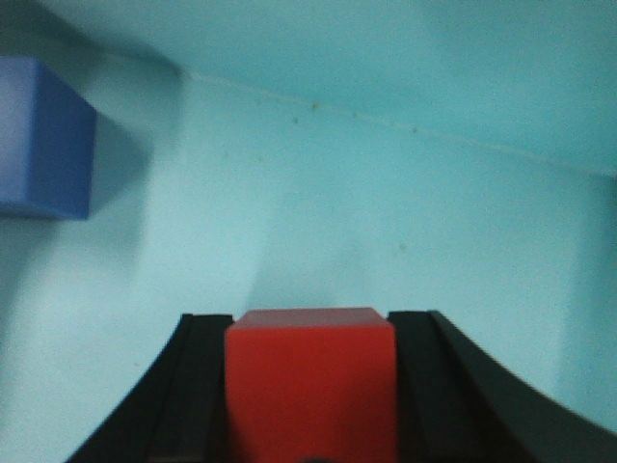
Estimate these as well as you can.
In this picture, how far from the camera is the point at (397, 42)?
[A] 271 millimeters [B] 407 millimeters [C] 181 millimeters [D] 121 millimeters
[D] 121 millimeters
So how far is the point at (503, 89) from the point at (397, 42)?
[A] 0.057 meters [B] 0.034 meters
[B] 0.034 meters
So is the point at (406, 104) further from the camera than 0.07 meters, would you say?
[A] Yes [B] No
[A] Yes
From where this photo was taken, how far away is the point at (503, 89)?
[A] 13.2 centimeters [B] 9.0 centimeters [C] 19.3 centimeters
[A] 13.2 centimeters
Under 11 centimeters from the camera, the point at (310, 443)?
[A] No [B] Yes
[B] Yes
